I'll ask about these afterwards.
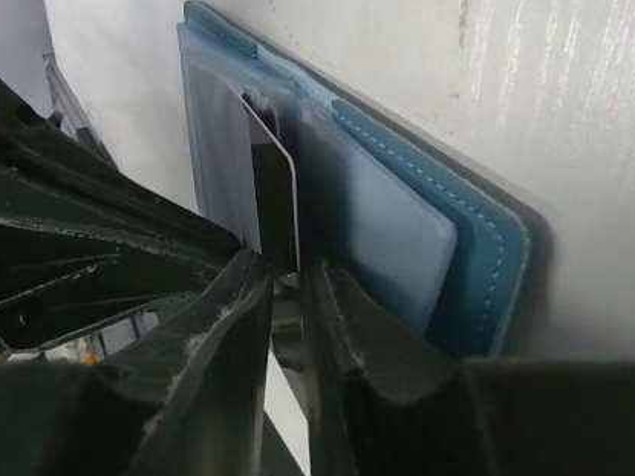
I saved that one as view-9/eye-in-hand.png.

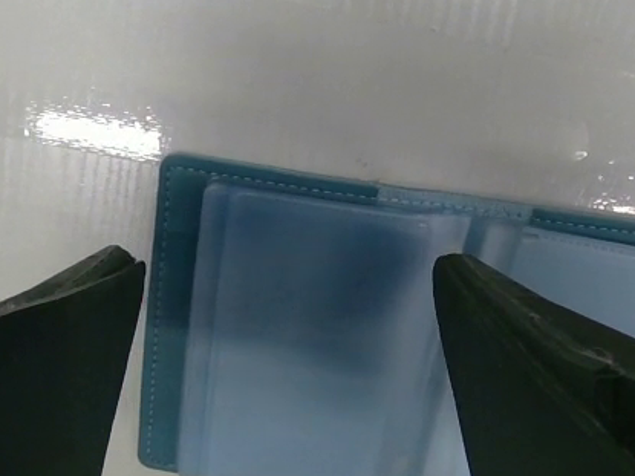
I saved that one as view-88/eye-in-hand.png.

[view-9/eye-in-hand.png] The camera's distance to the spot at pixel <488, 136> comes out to 101mm.
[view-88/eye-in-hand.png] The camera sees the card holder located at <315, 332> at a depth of 173mm.
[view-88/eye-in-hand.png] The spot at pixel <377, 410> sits 184mm from the camera.
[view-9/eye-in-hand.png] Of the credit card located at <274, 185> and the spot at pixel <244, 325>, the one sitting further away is the credit card located at <274, 185>.
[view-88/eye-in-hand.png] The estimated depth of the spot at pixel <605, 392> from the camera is 72mm.
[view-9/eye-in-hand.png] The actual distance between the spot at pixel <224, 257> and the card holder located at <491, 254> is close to 101mm.
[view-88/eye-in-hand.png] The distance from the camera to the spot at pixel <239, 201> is 160mm.
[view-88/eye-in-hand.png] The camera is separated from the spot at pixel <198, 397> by 182mm.
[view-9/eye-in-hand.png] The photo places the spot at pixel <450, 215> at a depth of 112mm.
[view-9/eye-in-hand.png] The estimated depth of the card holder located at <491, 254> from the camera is 106mm.
